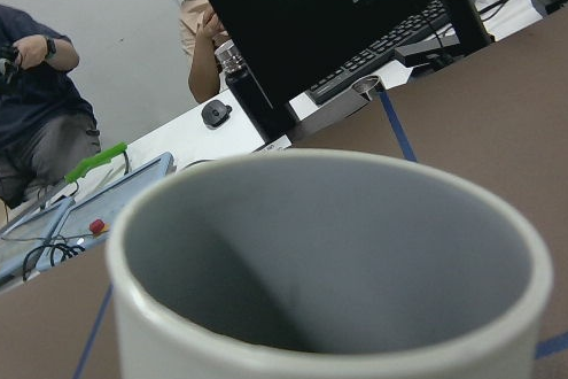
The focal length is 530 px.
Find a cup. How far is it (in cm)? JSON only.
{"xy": [310, 272], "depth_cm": 14.7}
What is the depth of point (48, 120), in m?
1.80
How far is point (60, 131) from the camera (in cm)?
174.6
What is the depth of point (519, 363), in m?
0.09
